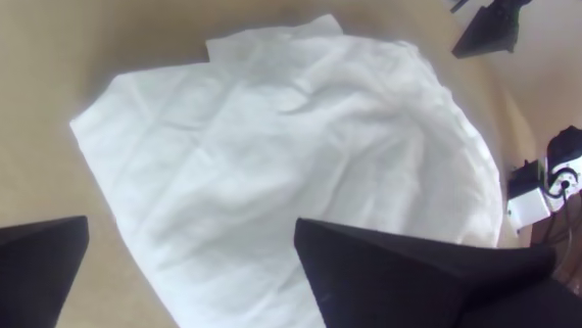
Checking: how far is point x=490, y=82 from my camera right now in m? Round it. Just the number.
0.56
Tell me the distance from the viewpoint to point x=348, y=271. Use m. Round it. Just the number.
0.09
What's the camera depth reading for point x=338, y=10 in m? Round it. Just the number.
0.36
